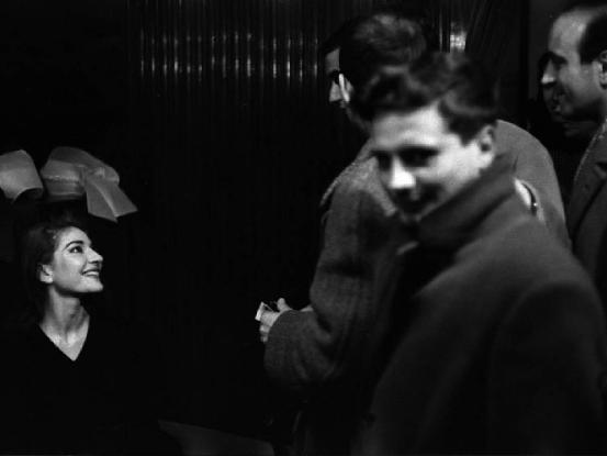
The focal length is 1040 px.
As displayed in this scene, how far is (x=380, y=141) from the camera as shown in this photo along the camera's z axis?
7.17 ft

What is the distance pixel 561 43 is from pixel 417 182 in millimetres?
1098

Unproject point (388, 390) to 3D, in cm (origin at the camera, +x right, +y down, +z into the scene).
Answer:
(18, 35, 221)

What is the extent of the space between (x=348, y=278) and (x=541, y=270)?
66 cm

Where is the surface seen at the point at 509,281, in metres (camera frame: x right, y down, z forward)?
(0.40, 0.10, 2.01)

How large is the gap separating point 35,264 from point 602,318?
2827mm

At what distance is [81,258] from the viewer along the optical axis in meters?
4.25

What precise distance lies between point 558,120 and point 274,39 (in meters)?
1.84

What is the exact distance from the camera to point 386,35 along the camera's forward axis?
2807mm

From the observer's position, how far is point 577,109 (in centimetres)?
302

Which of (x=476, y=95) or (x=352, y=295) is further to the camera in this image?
(x=352, y=295)

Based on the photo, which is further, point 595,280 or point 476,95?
point 595,280

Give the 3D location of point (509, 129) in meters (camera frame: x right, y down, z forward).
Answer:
(0.60, -0.29, 3.03)

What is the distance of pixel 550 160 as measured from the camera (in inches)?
118

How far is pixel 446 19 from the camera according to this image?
14.9 feet

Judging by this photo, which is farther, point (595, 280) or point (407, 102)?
point (595, 280)

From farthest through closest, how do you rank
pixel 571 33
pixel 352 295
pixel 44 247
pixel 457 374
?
pixel 44 247, pixel 571 33, pixel 352 295, pixel 457 374

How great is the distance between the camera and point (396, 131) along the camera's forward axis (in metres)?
2.14

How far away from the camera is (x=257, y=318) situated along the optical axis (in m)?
3.12

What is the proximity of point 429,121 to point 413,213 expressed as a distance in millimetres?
200

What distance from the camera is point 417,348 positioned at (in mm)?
2158

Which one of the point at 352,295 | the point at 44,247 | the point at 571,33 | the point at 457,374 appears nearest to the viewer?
the point at 457,374

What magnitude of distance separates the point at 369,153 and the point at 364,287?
1.38 feet
